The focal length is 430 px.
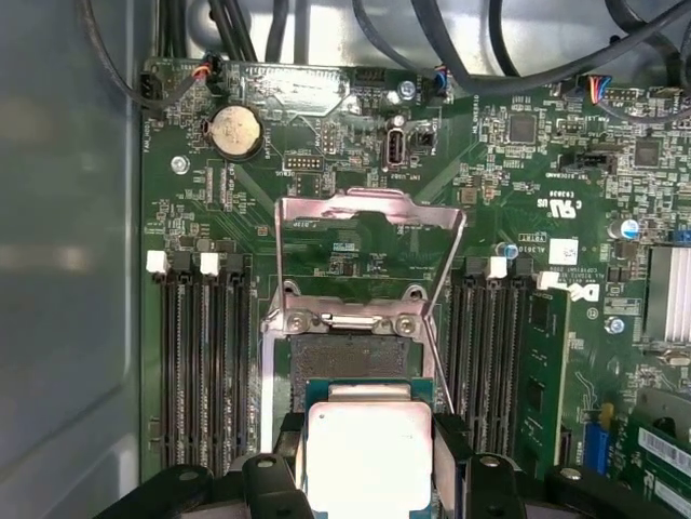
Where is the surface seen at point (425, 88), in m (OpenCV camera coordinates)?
(0.036, -0.077, 0.185)

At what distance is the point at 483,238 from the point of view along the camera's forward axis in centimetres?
19.1

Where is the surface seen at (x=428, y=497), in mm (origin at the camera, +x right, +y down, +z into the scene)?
(30, 81, 149)

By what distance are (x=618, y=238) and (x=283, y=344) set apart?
0.520ft

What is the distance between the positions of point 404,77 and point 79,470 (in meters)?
0.20

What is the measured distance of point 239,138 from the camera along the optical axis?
177 millimetres

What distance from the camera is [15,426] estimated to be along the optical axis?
0.12 metres

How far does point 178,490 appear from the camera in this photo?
99mm

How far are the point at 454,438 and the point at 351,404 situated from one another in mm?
35

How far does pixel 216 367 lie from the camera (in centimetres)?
18.7

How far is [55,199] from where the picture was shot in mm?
129

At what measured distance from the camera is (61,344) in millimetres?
133

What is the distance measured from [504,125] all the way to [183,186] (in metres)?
0.14

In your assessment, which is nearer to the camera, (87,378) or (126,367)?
(87,378)

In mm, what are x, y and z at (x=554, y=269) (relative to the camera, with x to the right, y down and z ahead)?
(96, 2, 194)

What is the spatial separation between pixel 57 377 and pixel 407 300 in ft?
0.43

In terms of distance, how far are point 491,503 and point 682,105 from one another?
0.20 meters

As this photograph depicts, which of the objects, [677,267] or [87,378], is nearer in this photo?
[87,378]

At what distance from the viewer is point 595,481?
103 mm

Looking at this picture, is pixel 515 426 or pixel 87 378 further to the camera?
pixel 515 426

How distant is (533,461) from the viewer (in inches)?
7.01
